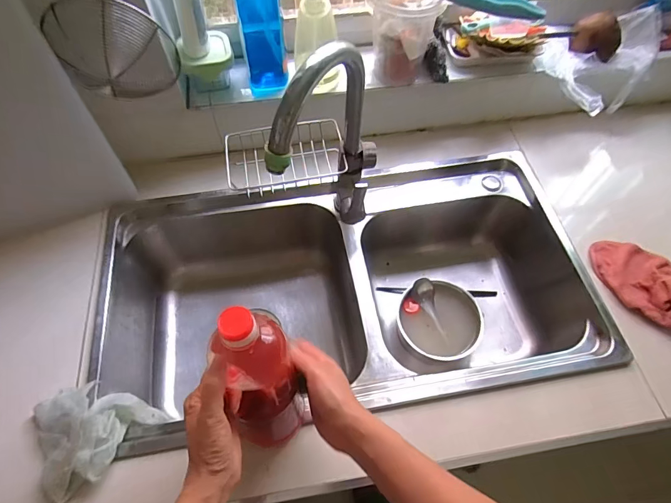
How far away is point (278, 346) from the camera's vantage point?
0.409 metres

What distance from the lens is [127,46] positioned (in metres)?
0.534

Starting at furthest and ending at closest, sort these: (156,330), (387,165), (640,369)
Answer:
(387,165), (156,330), (640,369)

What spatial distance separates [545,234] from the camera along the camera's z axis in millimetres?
711

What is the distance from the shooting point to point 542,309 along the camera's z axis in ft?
2.441

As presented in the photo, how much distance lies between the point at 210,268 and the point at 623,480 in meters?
1.668

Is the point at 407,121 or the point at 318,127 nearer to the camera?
the point at 318,127

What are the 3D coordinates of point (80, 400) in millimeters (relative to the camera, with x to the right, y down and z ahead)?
(-334, 195, 524)

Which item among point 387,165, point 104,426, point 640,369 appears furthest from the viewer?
point 387,165

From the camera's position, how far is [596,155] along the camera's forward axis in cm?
123.5

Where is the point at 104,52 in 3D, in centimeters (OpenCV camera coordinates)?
(-30.5, -26.3, 52.9)

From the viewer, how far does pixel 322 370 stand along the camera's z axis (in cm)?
43.3

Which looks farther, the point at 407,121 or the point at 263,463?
the point at 407,121

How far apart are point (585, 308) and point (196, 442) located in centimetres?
60.8

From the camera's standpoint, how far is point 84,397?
1.720 ft

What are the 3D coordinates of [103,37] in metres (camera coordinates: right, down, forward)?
(-0.300, -0.277, 0.517)

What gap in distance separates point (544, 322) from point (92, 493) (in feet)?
2.472

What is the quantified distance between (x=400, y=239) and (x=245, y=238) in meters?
0.328

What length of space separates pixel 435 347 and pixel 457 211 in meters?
0.272

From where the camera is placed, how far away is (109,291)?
0.640m

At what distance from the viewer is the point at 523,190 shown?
758 mm

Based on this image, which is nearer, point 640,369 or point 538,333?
point 640,369

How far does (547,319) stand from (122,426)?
0.711 meters
